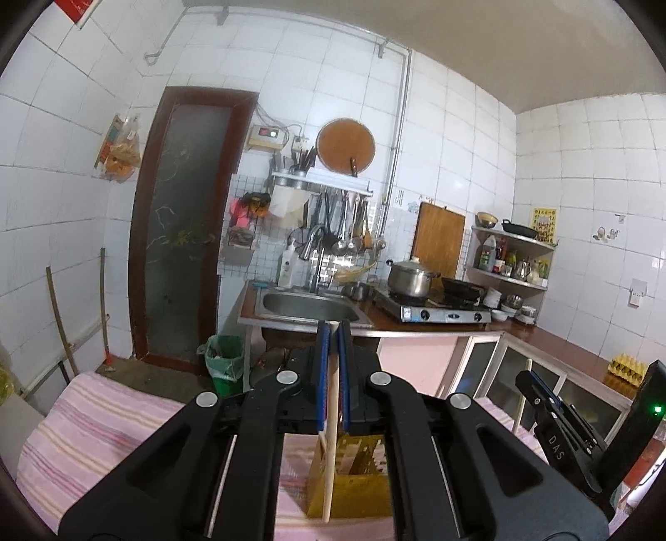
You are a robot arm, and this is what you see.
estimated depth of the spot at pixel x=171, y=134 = 1.2 metres
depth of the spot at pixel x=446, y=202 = 1.7 metres
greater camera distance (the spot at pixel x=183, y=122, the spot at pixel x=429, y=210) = the spot at pixel x=429, y=210
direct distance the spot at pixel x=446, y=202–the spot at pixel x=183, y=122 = 1.9 metres
